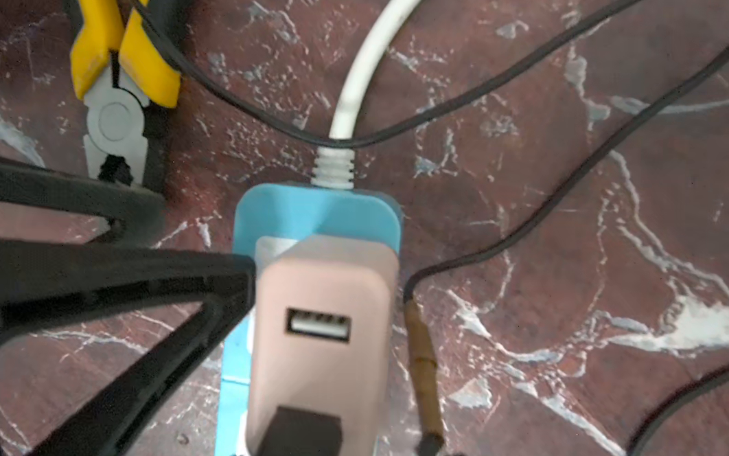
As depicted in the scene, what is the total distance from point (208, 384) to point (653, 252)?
16.0 cm

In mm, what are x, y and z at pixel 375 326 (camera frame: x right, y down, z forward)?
(2, 20, 100)

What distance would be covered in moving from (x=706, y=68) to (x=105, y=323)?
0.222m

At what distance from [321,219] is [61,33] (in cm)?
12.4

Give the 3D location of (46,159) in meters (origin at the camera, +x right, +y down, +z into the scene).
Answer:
(-0.123, -0.025, 0.172)

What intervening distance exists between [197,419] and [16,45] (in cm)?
14.9

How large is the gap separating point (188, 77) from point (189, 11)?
21 millimetres

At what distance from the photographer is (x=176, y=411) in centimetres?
17.4

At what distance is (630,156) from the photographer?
152 mm

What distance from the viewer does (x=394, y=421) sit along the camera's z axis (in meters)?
0.166

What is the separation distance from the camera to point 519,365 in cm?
16.0

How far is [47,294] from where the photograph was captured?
75 mm

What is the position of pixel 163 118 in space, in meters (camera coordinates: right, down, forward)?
(-0.070, -0.035, 0.156)

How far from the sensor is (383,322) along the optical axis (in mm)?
101

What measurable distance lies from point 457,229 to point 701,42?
9.2cm

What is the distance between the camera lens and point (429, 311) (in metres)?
0.162

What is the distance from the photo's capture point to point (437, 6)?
0.154 metres

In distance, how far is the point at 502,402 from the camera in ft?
0.531
